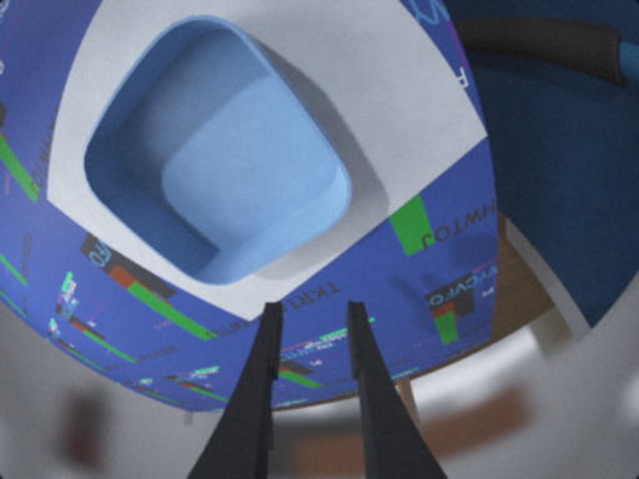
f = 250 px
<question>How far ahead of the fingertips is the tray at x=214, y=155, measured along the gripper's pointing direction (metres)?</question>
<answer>0.102m</answer>
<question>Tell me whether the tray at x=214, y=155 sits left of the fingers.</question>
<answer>yes</answer>
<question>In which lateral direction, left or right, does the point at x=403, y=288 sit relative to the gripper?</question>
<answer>right</answer>
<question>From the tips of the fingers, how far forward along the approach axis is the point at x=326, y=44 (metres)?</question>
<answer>0.103m</answer>
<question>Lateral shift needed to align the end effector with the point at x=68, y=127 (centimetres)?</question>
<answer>23.3cm to the left</answer>
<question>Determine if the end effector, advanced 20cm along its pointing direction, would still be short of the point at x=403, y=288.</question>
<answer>no</answer>
